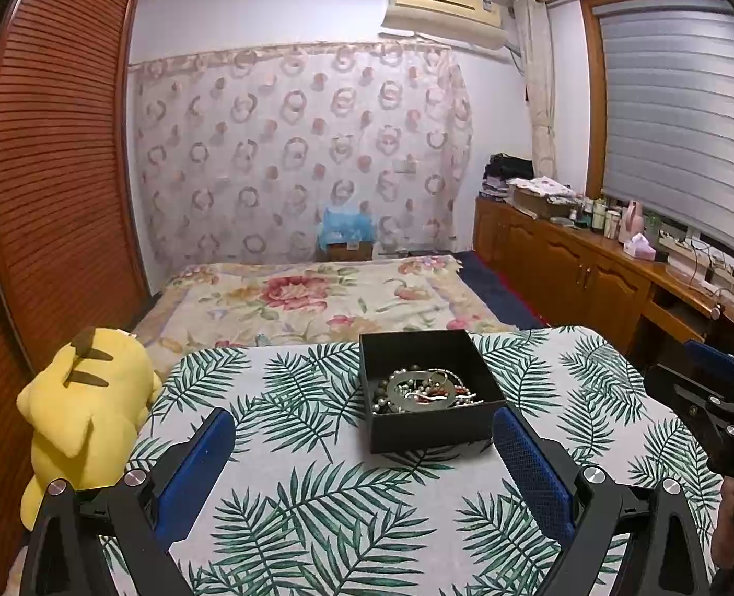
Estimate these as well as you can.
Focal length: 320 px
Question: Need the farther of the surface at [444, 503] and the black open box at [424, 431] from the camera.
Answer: the black open box at [424, 431]

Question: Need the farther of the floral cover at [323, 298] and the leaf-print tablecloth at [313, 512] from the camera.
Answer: the floral cover

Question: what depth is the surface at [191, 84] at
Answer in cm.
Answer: roughly 152 centimeters

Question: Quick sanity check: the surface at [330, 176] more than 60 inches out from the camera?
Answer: yes

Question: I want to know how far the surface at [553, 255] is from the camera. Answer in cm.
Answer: roughly 154 centimeters

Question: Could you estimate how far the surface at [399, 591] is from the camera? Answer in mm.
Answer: roughly 157 millimeters

